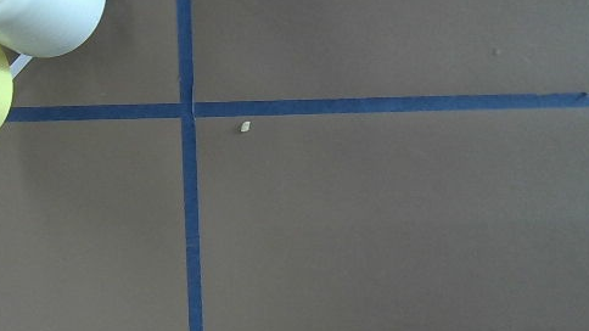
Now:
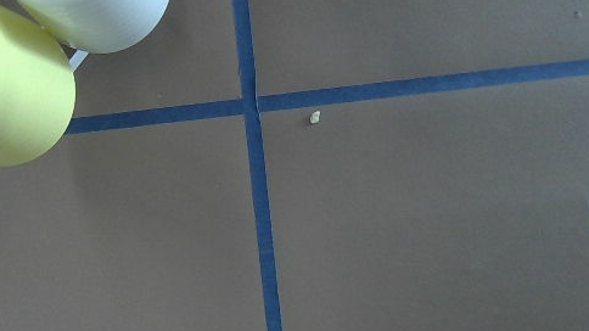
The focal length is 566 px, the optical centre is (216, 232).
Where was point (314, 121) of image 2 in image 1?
[244, 129]
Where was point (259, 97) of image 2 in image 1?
[195, 103]
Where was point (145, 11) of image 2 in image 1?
[72, 27]
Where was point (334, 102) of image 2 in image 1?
[264, 114]
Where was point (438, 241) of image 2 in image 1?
[349, 249]
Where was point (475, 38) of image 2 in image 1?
[399, 65]
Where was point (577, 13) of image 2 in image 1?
[496, 50]
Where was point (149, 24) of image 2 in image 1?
[80, 37]
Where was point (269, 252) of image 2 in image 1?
[194, 246]
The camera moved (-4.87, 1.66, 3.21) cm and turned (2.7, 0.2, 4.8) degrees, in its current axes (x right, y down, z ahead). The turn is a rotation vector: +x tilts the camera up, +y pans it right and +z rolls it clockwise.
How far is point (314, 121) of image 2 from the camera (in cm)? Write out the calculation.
In image 1: (244, 129)
Lens distortion: small
Without the rotation = (244, 129) rotated by (-2.7, -0.2, -4.8) degrees = (234, 154)
Disparity in x = 234 − 314 = -80 px
Pixels from centre = 234 − 216 = 18 px
Depth = (focal length × move right − pixels from centre × move ahead) ÷ disparity = (566 × (-4.87) − 18 × 3.21) ÷ (-80) = (-2756.42 − 57.78) ÷ (-80) = -2814.2 ÷ (-80) = 35.2 cm
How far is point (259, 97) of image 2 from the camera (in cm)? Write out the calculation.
In image 1: (195, 103)
Lens distortion: small
Without the rotation = (195, 103) rotated by (-2.7, -0.2, -4.8) degrees = (184, 133)
Disparity in x = 184 − 259 = -75 px
Pixels from centre = 184 − 216 = -32 px
Depth = (focal length × move right − pixels from centre × move ahead) ÷ disparity = (566 × (-4.87) − (-32) × 3.21) ÷ (-75) = (-2756.42 − (-102.72)) ÷ (-75) = -2653.7 ÷ (-75) = 35.4 cm
